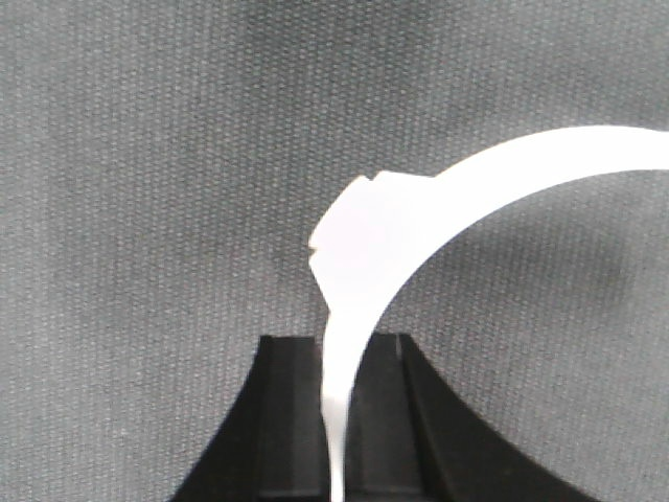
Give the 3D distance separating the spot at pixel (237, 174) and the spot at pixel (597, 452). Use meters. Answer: About 0.134 meters, straight-line.
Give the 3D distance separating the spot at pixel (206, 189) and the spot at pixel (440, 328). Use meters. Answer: About 0.077 meters, straight-line.
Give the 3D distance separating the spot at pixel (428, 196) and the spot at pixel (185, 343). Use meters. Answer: About 0.085 meters, straight-line.
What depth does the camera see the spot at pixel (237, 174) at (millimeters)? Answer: Maybe 141 millimeters.
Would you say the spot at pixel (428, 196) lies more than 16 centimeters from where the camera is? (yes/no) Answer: no
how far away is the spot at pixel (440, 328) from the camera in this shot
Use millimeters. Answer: Somewhere near 149 millimeters.
